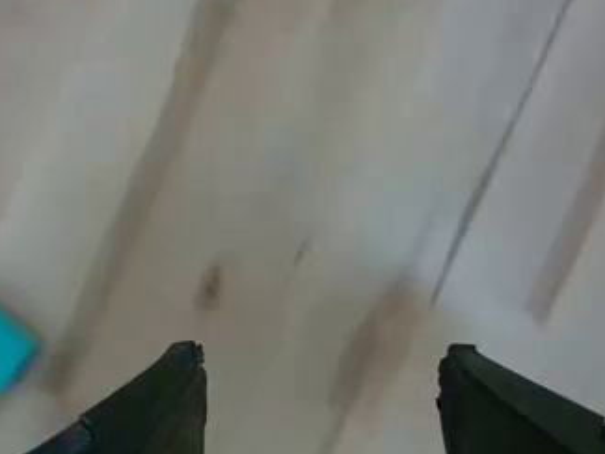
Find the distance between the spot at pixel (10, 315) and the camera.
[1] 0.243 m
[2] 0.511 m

[1] 0.243 m

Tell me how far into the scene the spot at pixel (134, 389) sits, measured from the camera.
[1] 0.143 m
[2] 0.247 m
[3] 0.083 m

[3] 0.083 m

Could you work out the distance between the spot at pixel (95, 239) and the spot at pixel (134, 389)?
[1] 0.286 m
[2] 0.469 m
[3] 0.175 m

[3] 0.175 m

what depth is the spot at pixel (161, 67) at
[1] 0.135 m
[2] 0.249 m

[2] 0.249 m

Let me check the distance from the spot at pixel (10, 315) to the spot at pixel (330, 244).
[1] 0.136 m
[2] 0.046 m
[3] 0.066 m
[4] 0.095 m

[1] 0.136 m

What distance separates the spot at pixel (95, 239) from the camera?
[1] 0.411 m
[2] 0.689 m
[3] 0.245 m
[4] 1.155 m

[3] 0.245 m

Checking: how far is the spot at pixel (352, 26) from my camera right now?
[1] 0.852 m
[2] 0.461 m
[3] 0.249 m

[3] 0.249 m

